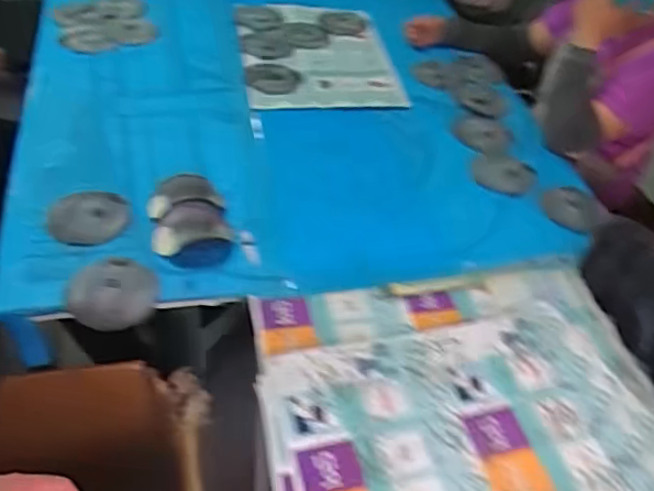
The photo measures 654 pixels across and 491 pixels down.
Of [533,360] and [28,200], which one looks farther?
[28,200]

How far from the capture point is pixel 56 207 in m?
1.228

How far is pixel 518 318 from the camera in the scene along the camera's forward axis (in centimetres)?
110.9

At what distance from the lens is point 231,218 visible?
1239 millimetres

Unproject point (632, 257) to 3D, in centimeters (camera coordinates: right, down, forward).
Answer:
(57.3, 2.2, 118.2)

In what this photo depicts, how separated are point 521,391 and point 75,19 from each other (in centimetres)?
167.9

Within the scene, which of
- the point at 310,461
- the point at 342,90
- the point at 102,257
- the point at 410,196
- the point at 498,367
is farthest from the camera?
the point at 342,90

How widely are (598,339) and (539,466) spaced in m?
0.302

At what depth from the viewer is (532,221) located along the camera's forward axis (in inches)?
50.49

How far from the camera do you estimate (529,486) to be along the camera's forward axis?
879 mm

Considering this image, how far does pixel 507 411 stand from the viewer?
3.191 feet

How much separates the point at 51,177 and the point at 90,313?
0.395 meters

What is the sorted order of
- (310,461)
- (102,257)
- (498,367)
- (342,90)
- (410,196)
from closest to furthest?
(310,461)
(498,367)
(102,257)
(410,196)
(342,90)

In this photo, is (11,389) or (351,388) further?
(11,389)

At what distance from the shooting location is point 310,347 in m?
1.032

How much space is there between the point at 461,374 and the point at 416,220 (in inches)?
16.38

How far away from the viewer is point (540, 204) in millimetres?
1379

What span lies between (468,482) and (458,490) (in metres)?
0.020

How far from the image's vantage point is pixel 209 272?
1.150 metres

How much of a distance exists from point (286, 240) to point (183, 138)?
406 mm

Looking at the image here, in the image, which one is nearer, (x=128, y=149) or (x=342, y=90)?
(x=128, y=149)

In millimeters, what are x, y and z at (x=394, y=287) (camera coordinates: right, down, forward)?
(122, 77, 1149)

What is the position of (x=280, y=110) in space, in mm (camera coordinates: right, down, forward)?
(-114, -333, 1567)
